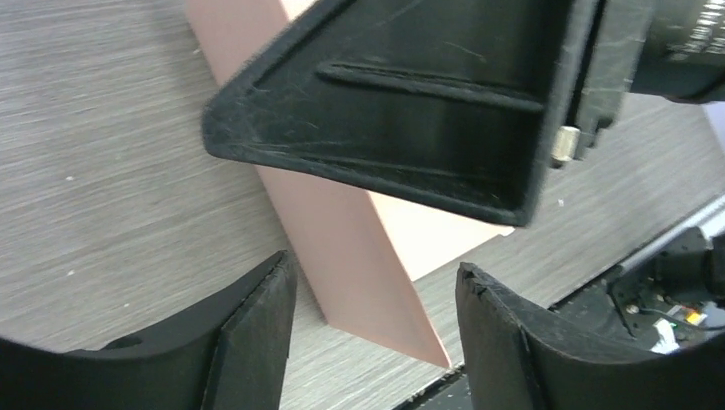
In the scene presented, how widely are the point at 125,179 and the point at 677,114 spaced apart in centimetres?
72.0

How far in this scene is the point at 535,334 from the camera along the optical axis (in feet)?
0.254

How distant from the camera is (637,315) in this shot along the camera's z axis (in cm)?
49.9

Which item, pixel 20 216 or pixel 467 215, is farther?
pixel 20 216

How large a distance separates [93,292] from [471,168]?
0.338m

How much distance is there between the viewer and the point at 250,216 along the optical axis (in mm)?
385

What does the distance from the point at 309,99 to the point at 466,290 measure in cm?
7.0

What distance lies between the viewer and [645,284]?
1.675 feet

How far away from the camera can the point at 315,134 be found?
10.1 cm

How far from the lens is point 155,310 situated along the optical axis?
1.134ft

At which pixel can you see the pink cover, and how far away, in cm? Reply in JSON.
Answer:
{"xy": [352, 244], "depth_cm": 26.9}

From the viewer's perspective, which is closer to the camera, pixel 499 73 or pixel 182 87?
pixel 499 73

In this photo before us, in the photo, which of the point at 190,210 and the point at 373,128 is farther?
the point at 190,210

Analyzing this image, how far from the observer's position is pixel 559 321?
86 millimetres

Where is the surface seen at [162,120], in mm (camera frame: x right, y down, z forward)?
(-170, -72, 377)

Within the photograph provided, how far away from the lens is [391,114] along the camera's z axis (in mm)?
96

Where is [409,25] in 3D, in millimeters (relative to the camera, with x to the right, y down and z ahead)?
(10, -37, 89)

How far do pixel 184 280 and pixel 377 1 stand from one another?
323mm
